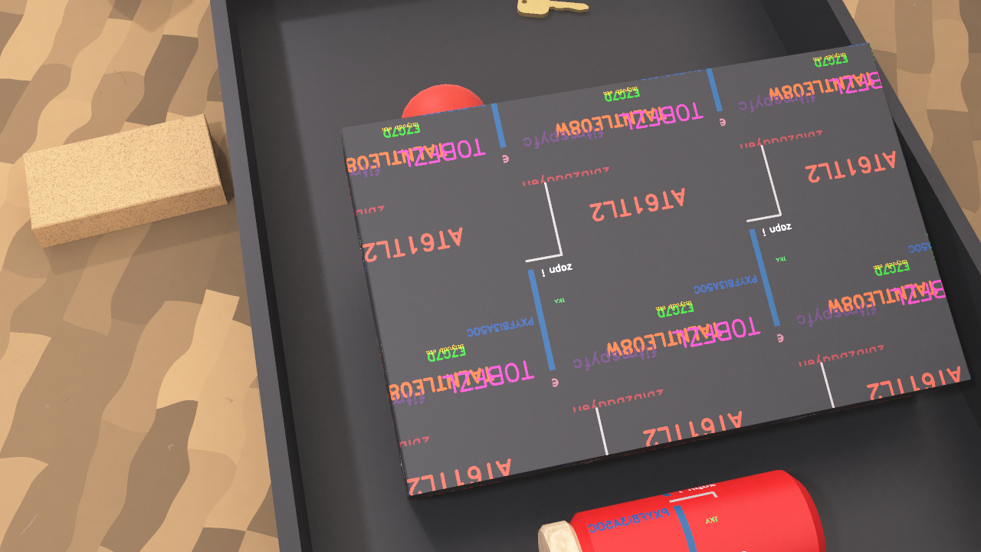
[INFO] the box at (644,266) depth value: 23in.
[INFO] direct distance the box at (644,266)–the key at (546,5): 12in.
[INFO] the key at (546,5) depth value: 32in.
